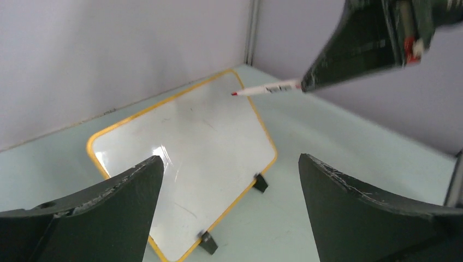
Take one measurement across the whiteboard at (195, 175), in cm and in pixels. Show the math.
True size ≈ 20.7 cm
Endpoints: (158, 104), (218, 220)
Size in the image = √((218 - 158)² + (220 - 104)²) = 131 px
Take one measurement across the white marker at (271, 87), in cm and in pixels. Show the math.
True size ≈ 7.2 cm
Endpoints: (231, 94), (300, 83)
Size in the image = √((300 - 231)² + (94 - 83)²) = 70 px
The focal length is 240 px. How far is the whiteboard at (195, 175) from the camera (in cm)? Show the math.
Distance = focal length × true size / size in the image = 240 × 20.7 / 131 = 37.9 cm
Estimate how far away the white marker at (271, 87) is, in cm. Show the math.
Distance = focal length × true size / size in the image = 240 × 7.2 / 70 = 24.7 cm
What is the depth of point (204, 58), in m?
0.792
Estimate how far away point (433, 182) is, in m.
0.510
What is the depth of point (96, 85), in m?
0.586
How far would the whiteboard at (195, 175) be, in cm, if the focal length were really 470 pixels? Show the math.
Distance = focal length × true size / size in the image = 470 × 20.7 / 131 = 74.3 cm
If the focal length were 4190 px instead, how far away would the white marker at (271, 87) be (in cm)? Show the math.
Distance = focal length × true size / size in the image = 4190 × 7.2 / 70 = 431.0 cm
